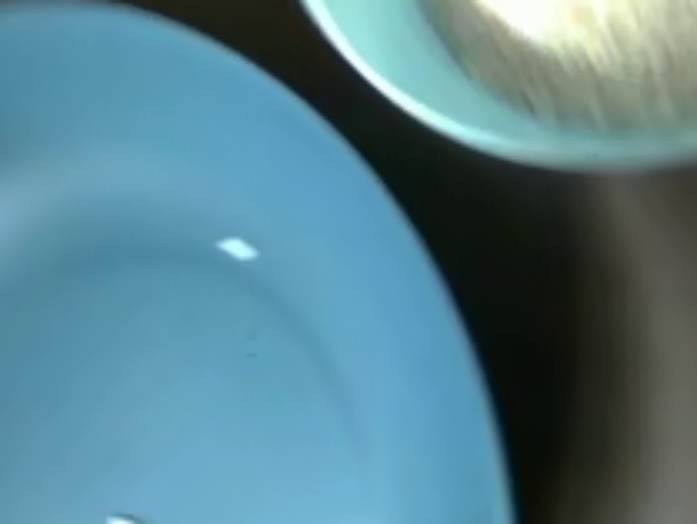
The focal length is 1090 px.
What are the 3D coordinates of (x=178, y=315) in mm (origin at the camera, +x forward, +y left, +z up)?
(243, 37, -12)

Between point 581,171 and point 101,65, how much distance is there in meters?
0.096

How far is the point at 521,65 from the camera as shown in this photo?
20.3 cm

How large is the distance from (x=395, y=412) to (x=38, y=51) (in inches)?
3.93

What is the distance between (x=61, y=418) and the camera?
0.254 metres

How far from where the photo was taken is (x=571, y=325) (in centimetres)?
20.9

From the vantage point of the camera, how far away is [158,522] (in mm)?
241

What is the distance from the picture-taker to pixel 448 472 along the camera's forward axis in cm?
19.5

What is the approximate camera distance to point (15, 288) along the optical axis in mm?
258

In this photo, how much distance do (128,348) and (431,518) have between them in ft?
0.272

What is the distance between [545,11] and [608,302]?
2.25 inches

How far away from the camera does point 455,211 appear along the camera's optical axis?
0.726 ft

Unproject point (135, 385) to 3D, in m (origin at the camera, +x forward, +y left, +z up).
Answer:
(0.246, 0.047, -0.028)

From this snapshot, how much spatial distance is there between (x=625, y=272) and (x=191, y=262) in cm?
9.4

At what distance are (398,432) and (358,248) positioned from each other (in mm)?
38

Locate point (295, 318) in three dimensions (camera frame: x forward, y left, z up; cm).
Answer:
(22.9, 1.1, -1.2)

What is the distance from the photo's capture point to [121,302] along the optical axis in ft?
0.818

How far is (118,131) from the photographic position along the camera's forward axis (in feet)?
0.755
